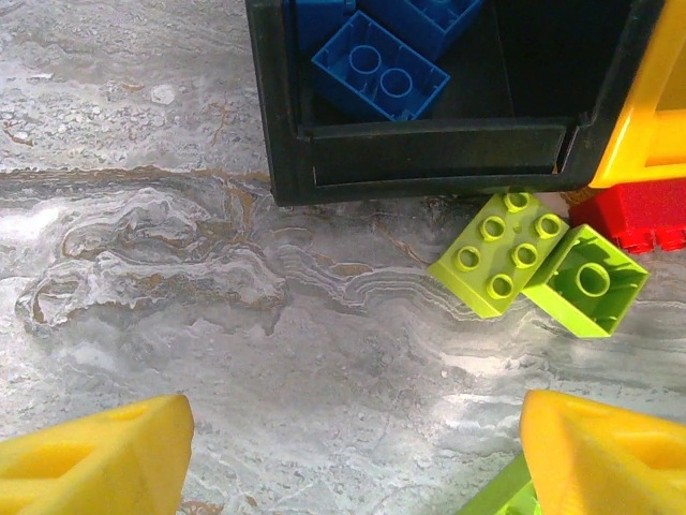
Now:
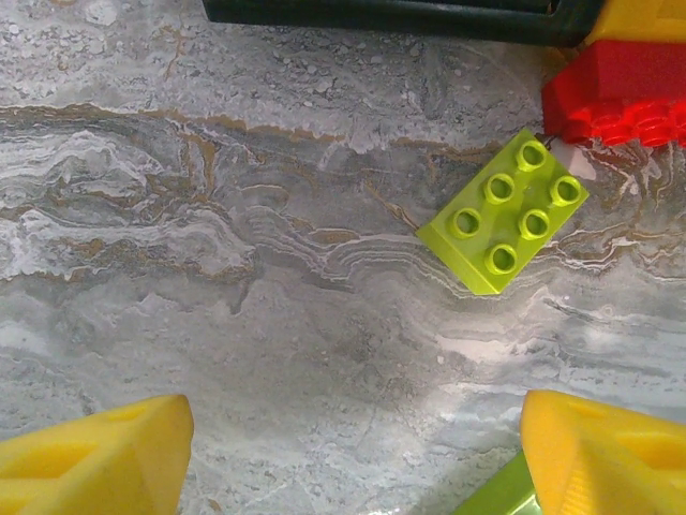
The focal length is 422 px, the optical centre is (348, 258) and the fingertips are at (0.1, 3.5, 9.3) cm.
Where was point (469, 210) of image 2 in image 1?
[470, 247]
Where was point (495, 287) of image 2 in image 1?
[497, 309]
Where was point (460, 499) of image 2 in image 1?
[465, 498]
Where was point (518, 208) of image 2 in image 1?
[510, 243]
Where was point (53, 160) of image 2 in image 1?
[122, 211]
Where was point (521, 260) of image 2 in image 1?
[517, 286]
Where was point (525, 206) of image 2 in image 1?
[516, 241]
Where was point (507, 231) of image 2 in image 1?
[503, 263]
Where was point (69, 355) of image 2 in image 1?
[132, 371]
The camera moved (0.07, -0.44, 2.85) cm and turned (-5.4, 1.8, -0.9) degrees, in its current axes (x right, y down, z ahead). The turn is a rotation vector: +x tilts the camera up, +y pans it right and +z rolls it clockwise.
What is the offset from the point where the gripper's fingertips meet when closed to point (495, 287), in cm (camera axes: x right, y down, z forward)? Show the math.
Same point in image 1: (497, 309)
Lens distortion: small
With the camera's turn undone = (497, 309) rotated by (5.4, -1.8, 0.9) degrees = (481, 271)
Shift in y = 271 - 287 = -16 px
Pixels from centre = 271 - 258 = 13 px
Depth = (focal length * move down - pixels from centre * move ahead) / shift = (422 * (-0.44) - 13 * 2.85) / (-16) = (-185.68 - 37.05) / (-16) = -222.73 / (-16) = 13.9 cm
Right of the camera = (x - centre x) * depth / focal length = (495 - 348) * 13.9 / 422 = 4.8 cm
Down from the camera = (y - centre y) * depth / focal length = (287 - 258) * 13.9 / 422 = 1.0 cm
Offset = (right, down, depth) - fingertips = (4.8, 1.0, 13.9) - (0.1, 3.5, 9.3) = (4.7, -2.5, 4.6) cm
Between the fingers? no
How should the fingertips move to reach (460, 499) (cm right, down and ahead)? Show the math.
Same point in image 1: (465, 498)
Lens distortion: small
With the camera's turn undone = (465, 498) rotated by (5.4, -1.8, 0.9) degrees = (442, 448)
Shift in y = 448 - 499 = -51 px
Pixels from centre = 448 - 258 = 190 px
Depth = (focal length * move down - pixels from centre * move ahead) / shift = (422 * (-0.44) - 190 * 2.85) / (-51) = (-185.68 - 541.5) / (-51) = -727.18 / (-51) = 14.3 cm
Right of the camera = (x - centre x) * depth / focal length = (460 - 348) * 14.3 / 422 = 3.8 cm
Down from the camera = (y - centre y) * depth / focal length = (499 - 258) * 14.3 / 422 = 8.2 cm
Offset = (right, down, depth) - fingertips = (3.8, 8.2, 14.3) - (0.1, 3.5, 9.3) = (3.7, 4.7, 5.0) cm
Between the fingers? no
